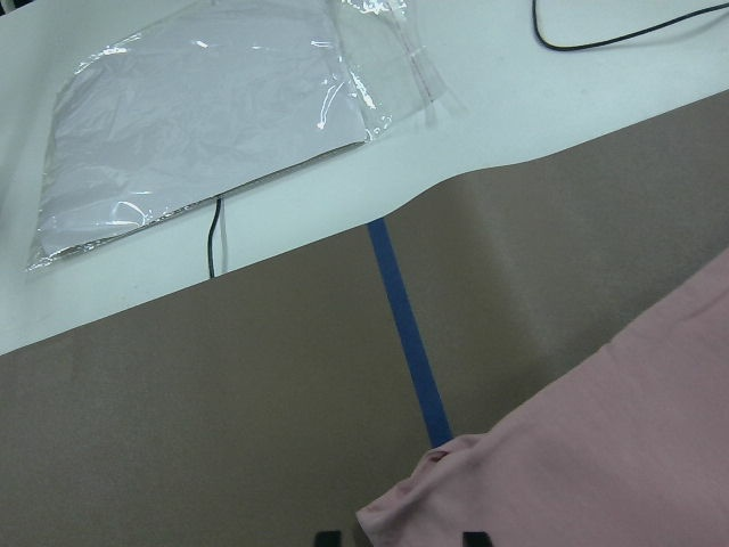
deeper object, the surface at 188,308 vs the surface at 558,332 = the surface at 188,308
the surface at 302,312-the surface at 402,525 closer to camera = the surface at 402,525
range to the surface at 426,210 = 28.9 centimetres
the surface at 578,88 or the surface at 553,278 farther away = the surface at 578,88
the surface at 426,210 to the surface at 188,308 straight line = 14.6 centimetres
